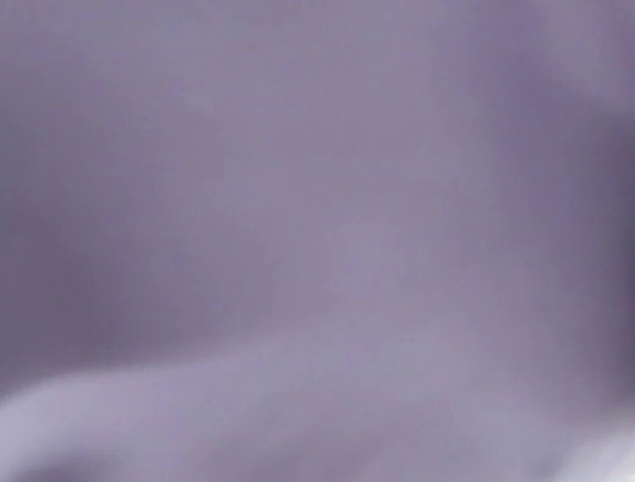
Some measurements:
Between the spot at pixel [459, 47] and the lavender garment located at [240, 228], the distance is three inches.
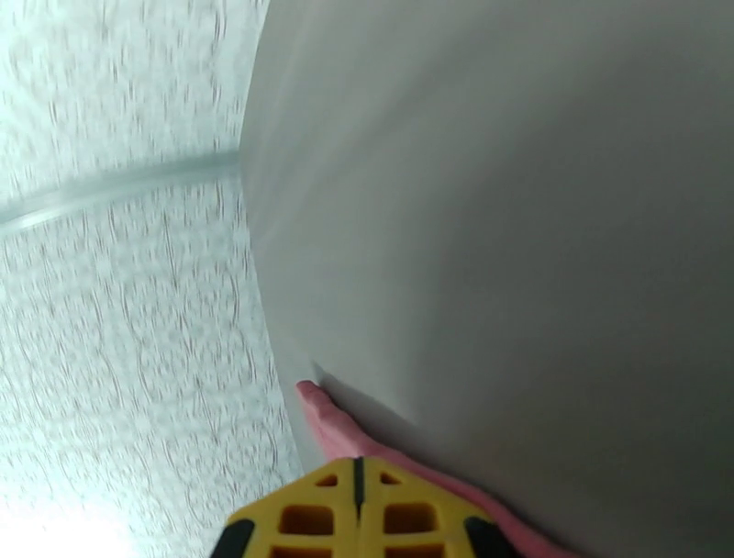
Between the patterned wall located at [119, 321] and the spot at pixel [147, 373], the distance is three inches.
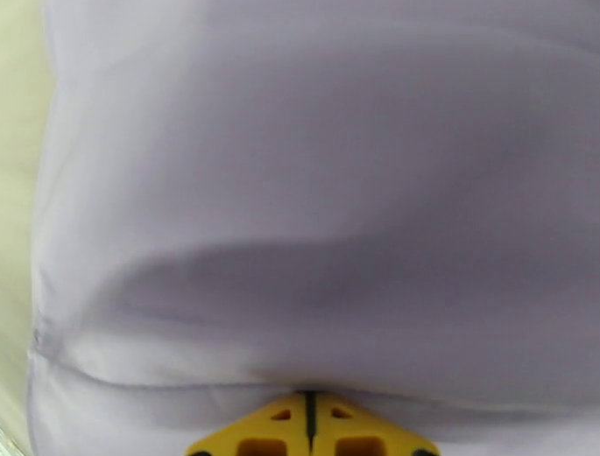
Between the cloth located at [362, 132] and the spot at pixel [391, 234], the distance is one inch.
